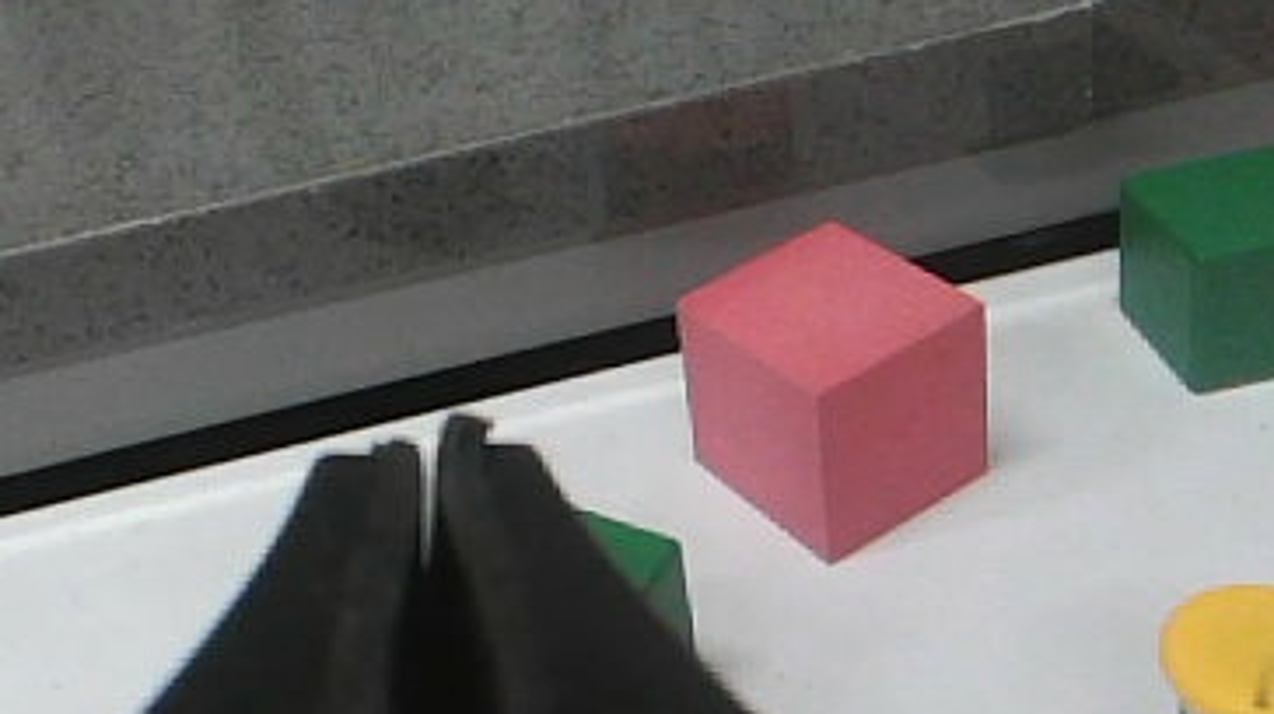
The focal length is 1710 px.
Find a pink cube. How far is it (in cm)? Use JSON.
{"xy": [834, 362], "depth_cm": 46.2}
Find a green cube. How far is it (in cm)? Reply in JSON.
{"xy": [1240, 257], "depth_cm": 48.9}
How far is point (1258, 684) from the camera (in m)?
0.329
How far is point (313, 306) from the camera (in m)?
0.545
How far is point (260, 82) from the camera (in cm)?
59.3
